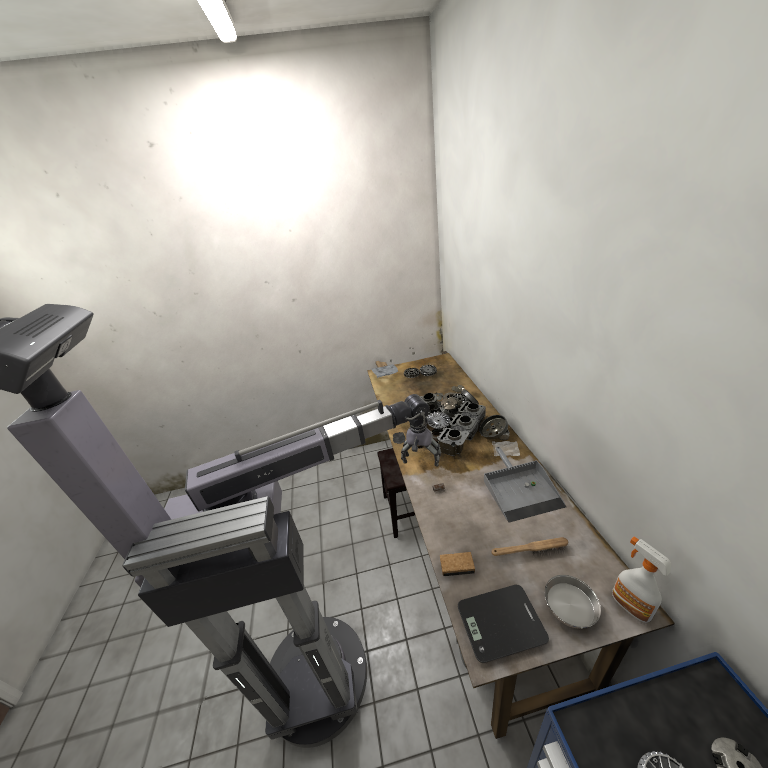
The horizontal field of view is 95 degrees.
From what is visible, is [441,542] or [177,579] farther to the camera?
[441,542]

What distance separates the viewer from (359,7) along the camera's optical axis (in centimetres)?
151.5

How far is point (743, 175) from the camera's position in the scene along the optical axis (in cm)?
62.7

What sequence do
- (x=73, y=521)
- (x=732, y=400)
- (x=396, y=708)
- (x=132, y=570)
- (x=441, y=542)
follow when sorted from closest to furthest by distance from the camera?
1. (x=732, y=400)
2. (x=132, y=570)
3. (x=441, y=542)
4. (x=396, y=708)
5. (x=73, y=521)

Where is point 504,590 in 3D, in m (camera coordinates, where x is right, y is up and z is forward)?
(0.385, -0.659, 1.112)

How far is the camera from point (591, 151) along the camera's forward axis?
940 millimetres

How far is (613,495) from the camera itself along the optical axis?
3.753 feet

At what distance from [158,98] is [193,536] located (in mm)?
2021

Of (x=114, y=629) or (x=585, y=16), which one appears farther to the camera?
(x=114, y=629)

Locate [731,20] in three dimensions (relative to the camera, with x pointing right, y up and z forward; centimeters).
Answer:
(59.7, 62.4, 59.8)

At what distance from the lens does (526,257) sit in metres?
1.341

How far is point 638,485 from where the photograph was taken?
1.029 metres

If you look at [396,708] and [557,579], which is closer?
[557,579]

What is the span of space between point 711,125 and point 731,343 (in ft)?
1.371

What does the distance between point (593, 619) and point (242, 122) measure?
2537 mm

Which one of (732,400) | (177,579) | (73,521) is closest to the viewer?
(732,400)

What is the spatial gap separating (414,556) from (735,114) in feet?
7.122

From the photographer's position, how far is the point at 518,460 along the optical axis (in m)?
1.588

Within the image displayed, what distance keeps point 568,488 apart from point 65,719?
8.329 ft

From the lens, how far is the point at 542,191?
116.9cm

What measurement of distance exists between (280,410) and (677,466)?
2.352m

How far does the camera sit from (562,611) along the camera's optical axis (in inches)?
41.24

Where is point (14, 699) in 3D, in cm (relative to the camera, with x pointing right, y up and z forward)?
(-182.2, -155.6, 171.8)
